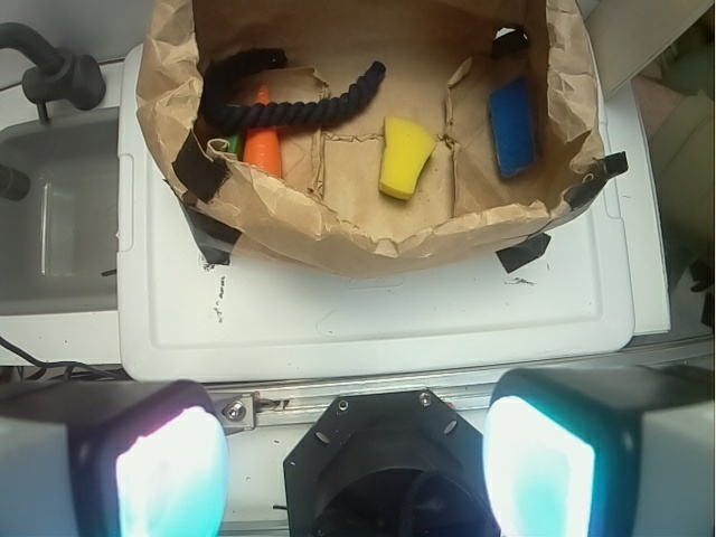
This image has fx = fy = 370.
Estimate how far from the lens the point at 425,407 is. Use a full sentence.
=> The estimated depth of the point at 425,407 from the camera is 260 millimeters.
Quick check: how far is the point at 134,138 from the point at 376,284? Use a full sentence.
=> A string stretched from the point at 134,138 to the point at 376,284 would measure 240 millimeters.
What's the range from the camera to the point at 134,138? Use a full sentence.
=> The estimated depth of the point at 134,138 from the camera is 306 millimeters.
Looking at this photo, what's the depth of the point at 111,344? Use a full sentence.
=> The range from the camera to the point at 111,344 is 295 millimeters.
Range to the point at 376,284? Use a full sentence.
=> The distance between the lens and the point at 376,284 is 287 millimeters.
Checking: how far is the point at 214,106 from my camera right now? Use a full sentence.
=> The distance between the lens and the point at 214,106 is 258 millimeters.
